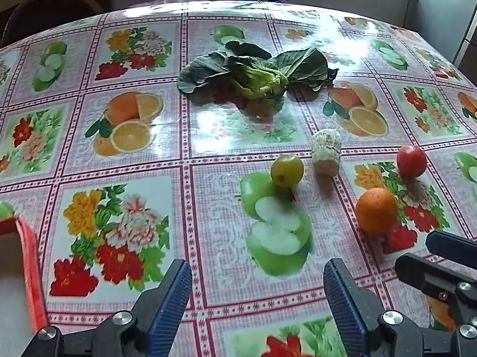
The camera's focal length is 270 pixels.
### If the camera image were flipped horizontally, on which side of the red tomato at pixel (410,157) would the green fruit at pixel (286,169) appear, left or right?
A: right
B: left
A

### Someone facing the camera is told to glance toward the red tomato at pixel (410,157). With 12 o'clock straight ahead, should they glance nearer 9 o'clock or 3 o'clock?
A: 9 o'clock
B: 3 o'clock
A

